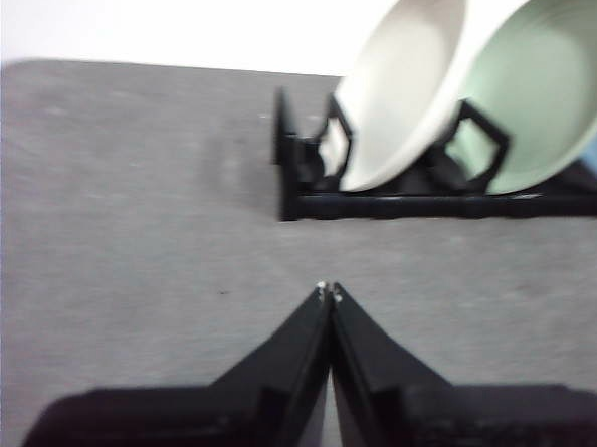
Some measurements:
**If you stood behind the camera looking the way it points, which hand would be on the side of the cream-white plate at (402,76): left or right? Format: JSON**
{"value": "right"}

**As a diptych made by cutting this image in two, which panel shows the part of the plate rack at (402,205), left or right? Format: JSON**
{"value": "right"}

**Sorting the image centre and the cream-white plate at (402,76) by x descending, which comes first, the centre or the object? Format: JSON**
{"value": "the object"}

